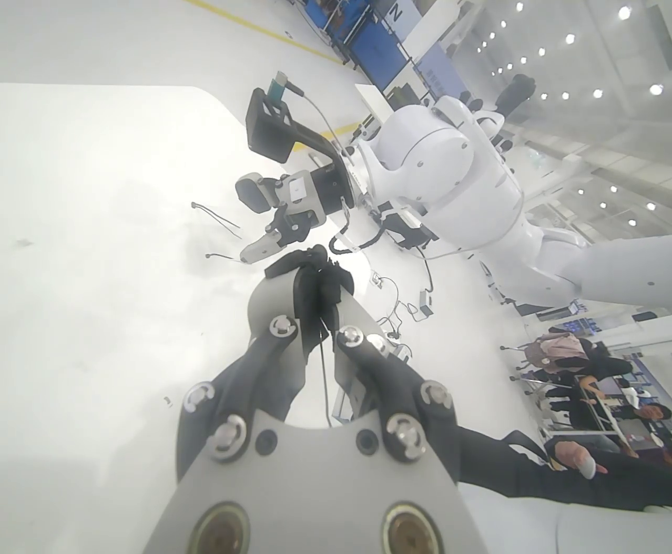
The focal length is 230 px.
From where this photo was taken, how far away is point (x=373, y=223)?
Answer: About 247.3 cm
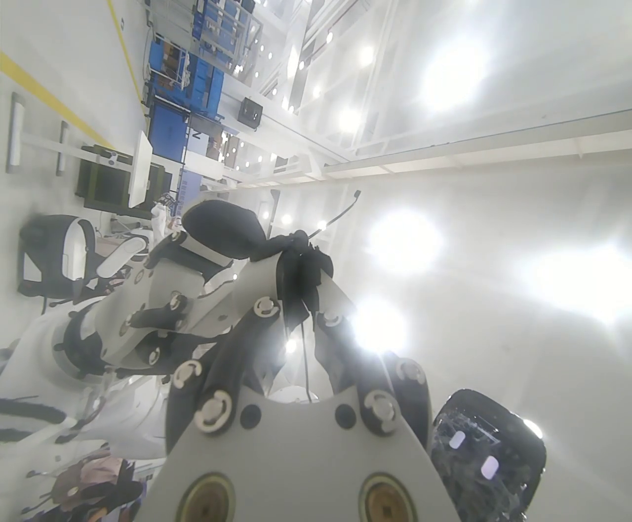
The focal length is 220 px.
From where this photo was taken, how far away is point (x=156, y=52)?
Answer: About 437.4 cm
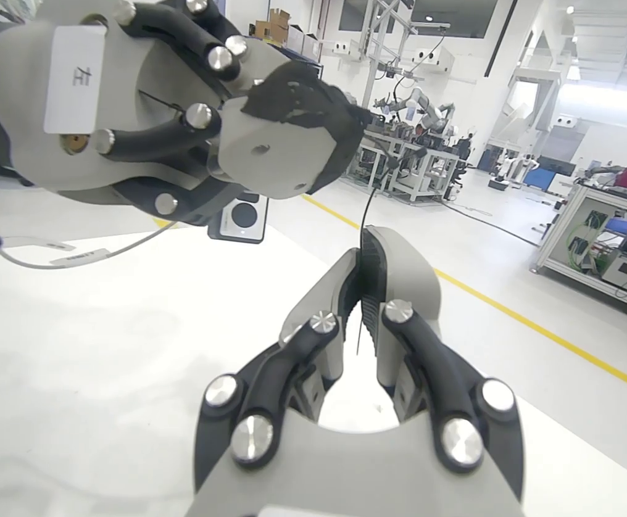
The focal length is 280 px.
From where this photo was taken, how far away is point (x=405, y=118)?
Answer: About 359.5 cm
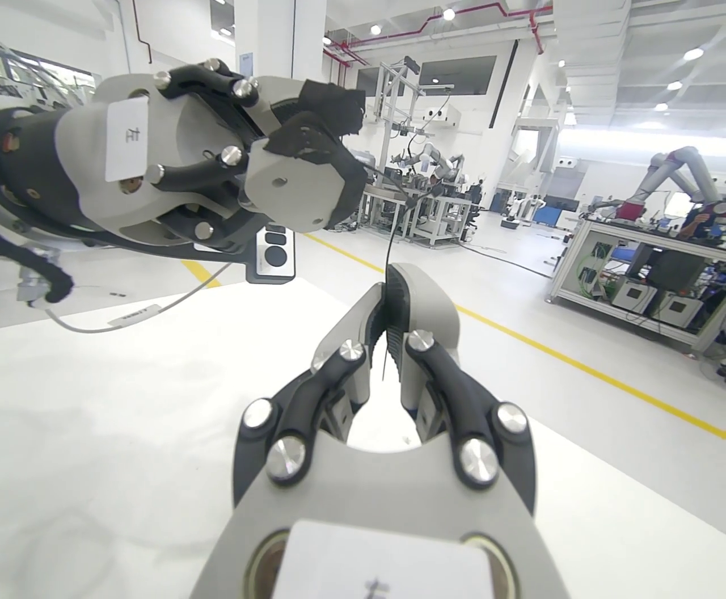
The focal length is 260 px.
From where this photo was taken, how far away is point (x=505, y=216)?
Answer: About 624.6 cm
